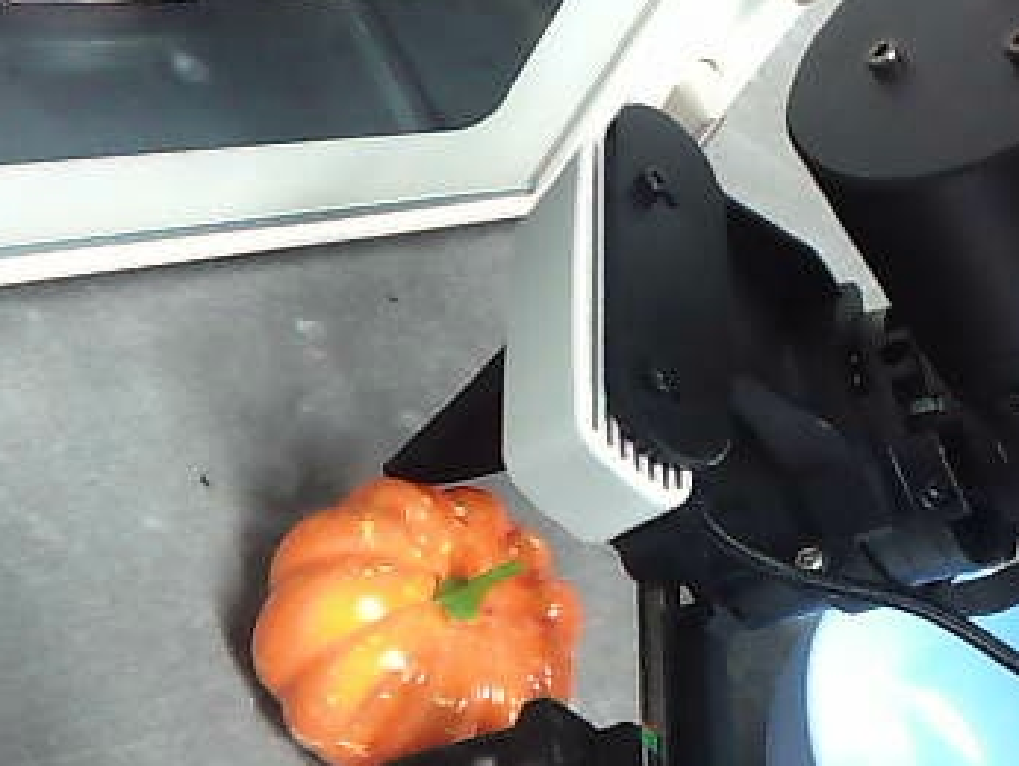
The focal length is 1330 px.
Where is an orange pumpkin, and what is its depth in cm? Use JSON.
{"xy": [416, 620], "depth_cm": 32.7}
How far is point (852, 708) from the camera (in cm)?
43.8
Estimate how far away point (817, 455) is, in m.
0.251
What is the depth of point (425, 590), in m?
0.333
